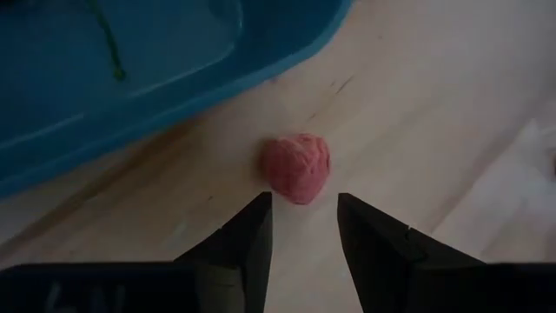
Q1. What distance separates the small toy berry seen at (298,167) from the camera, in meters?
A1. 0.112 meters

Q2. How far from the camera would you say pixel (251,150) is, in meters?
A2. 0.125 meters

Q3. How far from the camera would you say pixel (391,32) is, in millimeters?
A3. 147 millimeters

